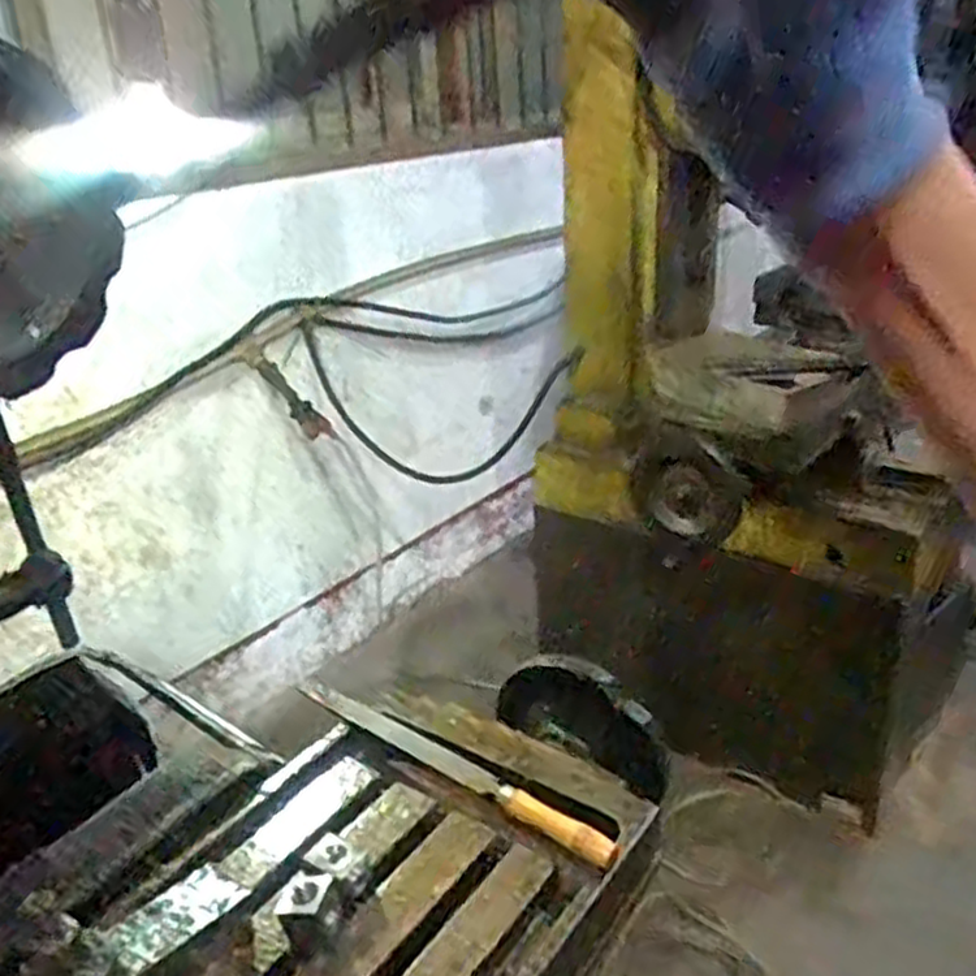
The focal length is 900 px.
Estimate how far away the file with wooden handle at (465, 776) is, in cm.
63.5
